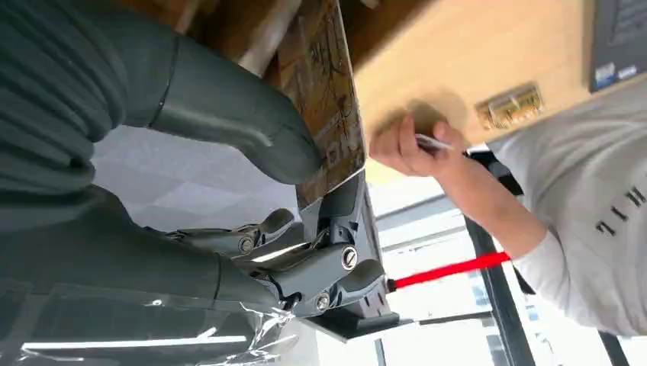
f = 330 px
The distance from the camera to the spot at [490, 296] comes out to 2.90 m.
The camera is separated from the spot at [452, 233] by 3.43 m.
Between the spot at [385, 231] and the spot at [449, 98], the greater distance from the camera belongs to the spot at [385, 231].
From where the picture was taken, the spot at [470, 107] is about 0.43 m away.
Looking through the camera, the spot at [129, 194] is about 2.10 m away.
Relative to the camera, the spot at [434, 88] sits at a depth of 0.38 m.
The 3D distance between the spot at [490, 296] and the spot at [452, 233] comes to 0.73 m.
